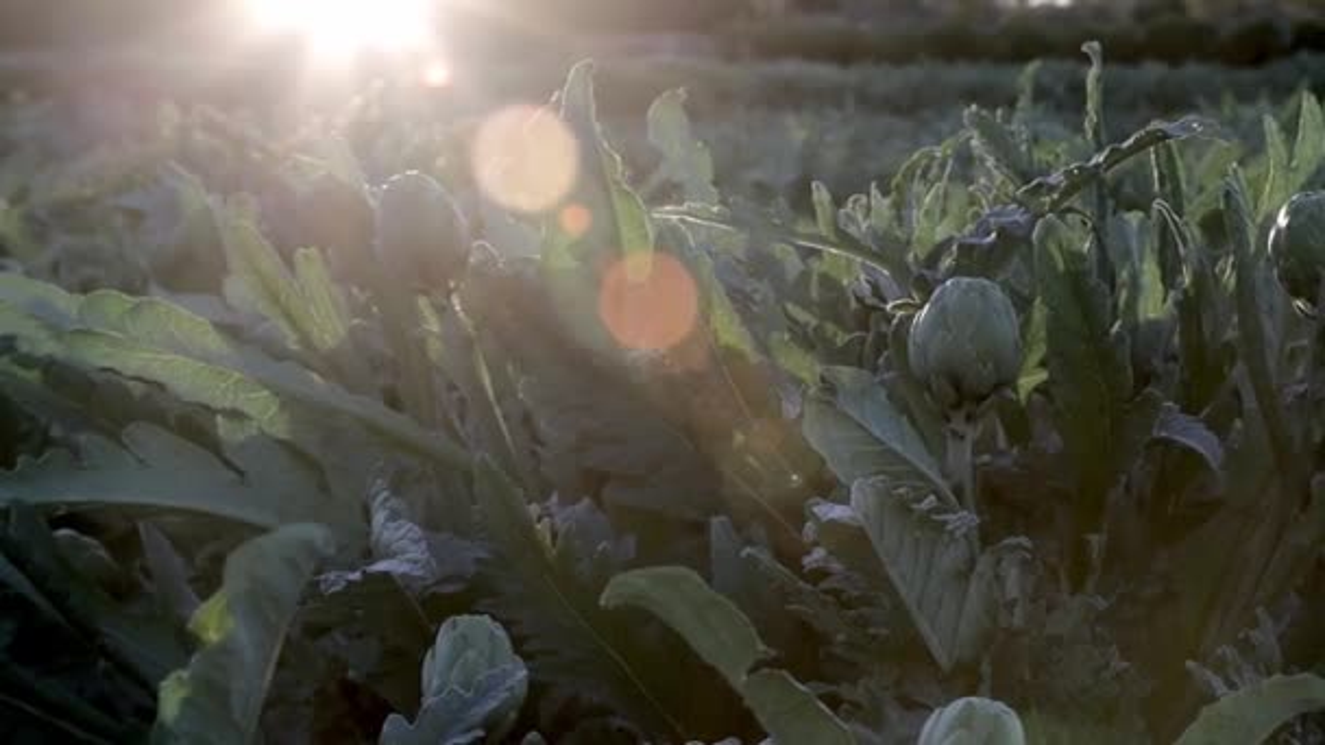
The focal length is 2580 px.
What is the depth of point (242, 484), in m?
2.058
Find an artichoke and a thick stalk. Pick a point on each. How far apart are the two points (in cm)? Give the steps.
Artichoke: pixel (966, 343), depth ≈ 184.5 cm
Thick stalk: pixel (964, 456), depth ≈ 192.9 cm
Offset in the image plane ≈ 8.4 cm
Depth offset = 192.9 - 184.5 = 8.4 cm
Distance = √(offset in the image plane² + depth offset²) = √(8.4² + 8.4²) = 11.9 cm
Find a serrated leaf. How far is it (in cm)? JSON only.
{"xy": [1082, 364], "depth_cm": 197.4}
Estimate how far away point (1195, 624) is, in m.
1.956
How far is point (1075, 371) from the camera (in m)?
1.974
